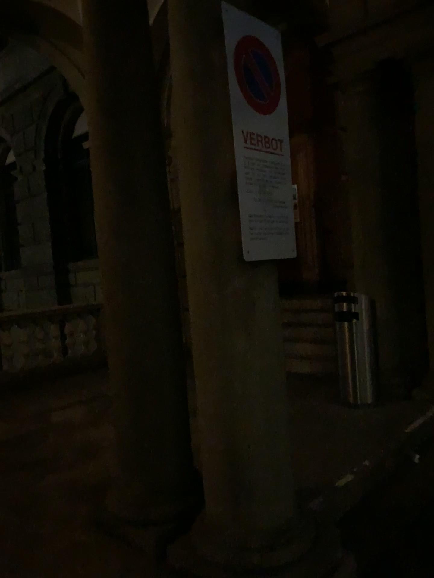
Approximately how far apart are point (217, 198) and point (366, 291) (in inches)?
124

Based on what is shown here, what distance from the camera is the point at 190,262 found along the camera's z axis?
2.12 m

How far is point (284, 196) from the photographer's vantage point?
2125 mm

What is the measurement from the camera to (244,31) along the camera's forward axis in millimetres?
2008

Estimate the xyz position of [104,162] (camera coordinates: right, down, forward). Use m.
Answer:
(-0.58, -0.62, 2.47)

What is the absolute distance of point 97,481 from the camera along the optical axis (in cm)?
316

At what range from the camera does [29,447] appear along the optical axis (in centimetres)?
386

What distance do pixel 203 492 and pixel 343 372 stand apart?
2511 millimetres

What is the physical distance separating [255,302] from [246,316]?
0.23 feet

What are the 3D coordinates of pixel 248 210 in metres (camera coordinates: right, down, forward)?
(0.13, -0.30, 1.95)

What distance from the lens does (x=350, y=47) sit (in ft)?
15.1

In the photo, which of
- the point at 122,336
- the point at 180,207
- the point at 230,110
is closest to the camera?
the point at 230,110

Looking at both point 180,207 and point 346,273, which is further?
point 346,273

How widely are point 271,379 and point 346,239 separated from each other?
304 centimetres

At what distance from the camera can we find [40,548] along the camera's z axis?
94.9 inches

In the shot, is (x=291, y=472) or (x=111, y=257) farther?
(x=111, y=257)

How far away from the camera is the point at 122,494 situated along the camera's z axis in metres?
2.55

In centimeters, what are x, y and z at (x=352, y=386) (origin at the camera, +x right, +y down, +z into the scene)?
(124, 94, 434)

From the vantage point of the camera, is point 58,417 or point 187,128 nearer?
point 187,128

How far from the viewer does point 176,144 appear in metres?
2.08

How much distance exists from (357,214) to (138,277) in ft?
9.66

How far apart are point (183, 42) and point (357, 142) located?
3.10 metres

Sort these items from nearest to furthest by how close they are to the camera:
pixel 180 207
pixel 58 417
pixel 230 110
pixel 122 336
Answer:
pixel 230 110 < pixel 180 207 < pixel 122 336 < pixel 58 417
